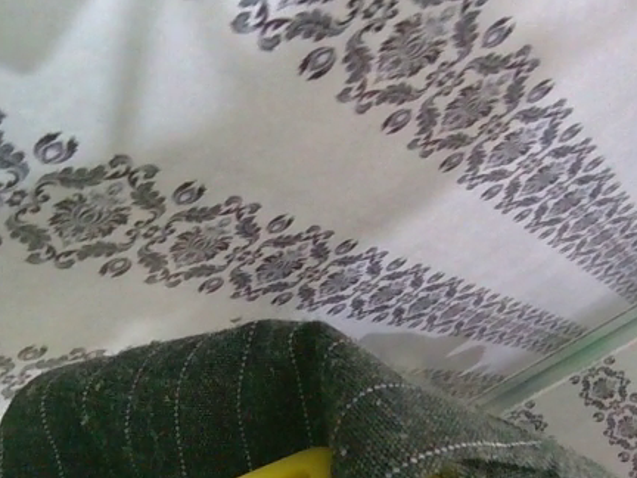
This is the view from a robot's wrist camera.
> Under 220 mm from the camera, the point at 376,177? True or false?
False.
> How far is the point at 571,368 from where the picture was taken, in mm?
818 mm.
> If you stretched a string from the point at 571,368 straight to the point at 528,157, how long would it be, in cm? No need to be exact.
58 cm.
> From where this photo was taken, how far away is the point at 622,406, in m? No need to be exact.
0.77 m.
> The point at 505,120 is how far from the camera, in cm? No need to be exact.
30 cm.
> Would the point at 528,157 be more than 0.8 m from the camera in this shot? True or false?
False.
